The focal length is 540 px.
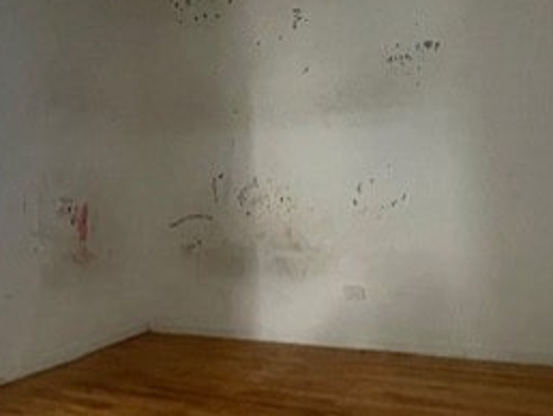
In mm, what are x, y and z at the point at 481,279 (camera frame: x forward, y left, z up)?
(3412, -1168, -410)

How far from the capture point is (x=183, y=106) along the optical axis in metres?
4.07

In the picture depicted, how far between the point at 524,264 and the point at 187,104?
247 cm

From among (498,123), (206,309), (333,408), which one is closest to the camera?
(333,408)

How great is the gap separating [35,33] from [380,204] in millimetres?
2405

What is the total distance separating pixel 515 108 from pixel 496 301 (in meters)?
1.13

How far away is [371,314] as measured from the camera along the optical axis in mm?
3629

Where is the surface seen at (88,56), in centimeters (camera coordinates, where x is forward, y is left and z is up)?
(357, 132, 105)

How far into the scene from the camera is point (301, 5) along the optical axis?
147 inches

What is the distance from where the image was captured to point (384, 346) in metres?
3.60

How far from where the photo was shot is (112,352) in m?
3.60

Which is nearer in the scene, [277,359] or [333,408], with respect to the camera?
[333,408]

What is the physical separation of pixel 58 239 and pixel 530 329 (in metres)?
2.85

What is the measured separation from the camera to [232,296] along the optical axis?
4.00 m

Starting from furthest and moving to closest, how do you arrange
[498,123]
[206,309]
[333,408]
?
[206,309] > [498,123] > [333,408]

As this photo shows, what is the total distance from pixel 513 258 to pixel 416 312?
2.08ft

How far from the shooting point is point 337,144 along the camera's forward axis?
12.1ft

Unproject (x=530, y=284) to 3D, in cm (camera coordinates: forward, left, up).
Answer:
(333, -141, -42)

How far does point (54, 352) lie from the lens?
3275 millimetres

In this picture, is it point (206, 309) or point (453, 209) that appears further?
point (206, 309)

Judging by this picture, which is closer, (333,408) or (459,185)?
(333,408)

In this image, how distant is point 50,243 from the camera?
3252 millimetres

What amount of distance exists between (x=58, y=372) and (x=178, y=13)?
2.70m
